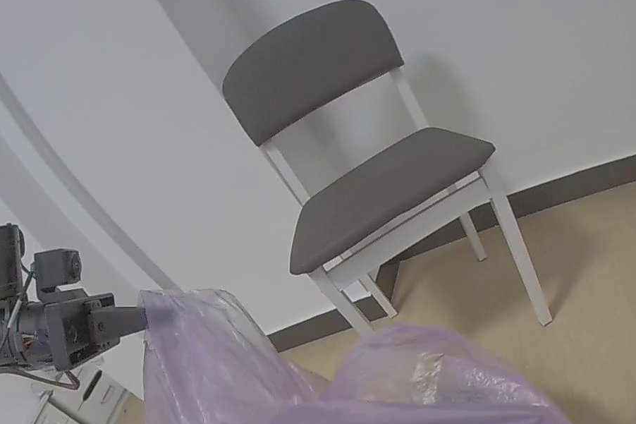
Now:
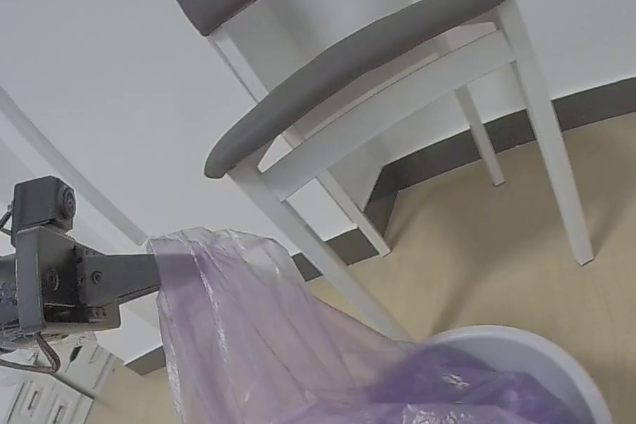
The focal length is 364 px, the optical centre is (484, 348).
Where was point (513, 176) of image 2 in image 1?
[493, 252]
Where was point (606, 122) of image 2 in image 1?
[567, 205]
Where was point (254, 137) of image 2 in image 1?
[327, 253]
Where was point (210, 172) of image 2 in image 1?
[294, 270]
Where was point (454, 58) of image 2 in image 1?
[452, 199]
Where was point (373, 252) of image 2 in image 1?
[383, 314]
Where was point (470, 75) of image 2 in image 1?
[462, 209]
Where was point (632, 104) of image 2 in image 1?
[586, 189]
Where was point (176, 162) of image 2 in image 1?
[221, 237]
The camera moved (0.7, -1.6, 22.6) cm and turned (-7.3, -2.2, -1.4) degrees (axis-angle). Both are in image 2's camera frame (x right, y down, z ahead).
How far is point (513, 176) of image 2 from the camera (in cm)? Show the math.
In image 1: (493, 252)
Lens distortion: too large to triangulate
Depth by eye: about 83.6 cm
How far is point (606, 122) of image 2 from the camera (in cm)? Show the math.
In image 1: (567, 205)
Lens distortion: too large to triangulate
Depth by eye: about 82.8 cm
